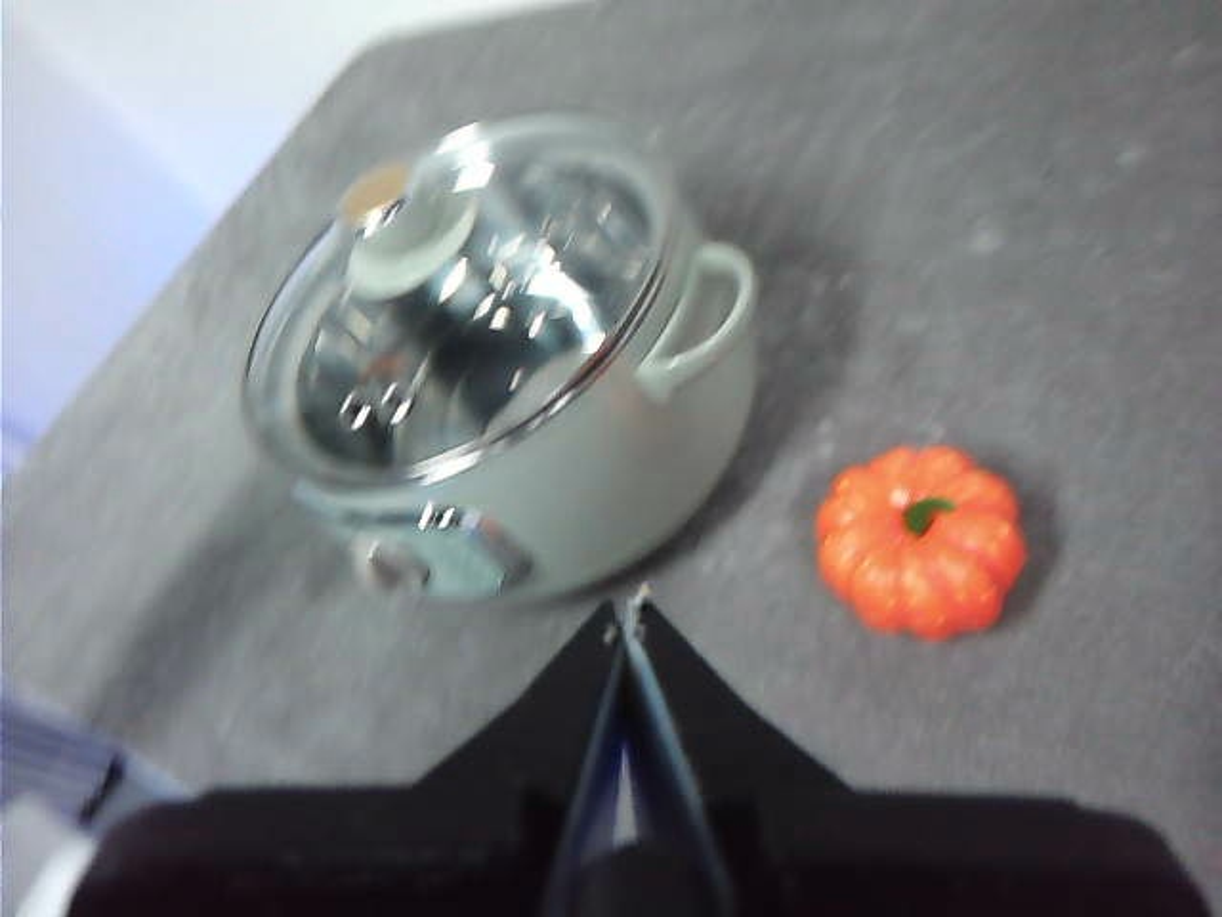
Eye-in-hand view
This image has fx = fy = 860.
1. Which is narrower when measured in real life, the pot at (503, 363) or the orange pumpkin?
The orange pumpkin.
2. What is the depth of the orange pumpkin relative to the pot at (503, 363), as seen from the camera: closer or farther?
Closer.
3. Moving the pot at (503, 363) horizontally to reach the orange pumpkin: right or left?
Right.
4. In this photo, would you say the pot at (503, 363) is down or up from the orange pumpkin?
Up.
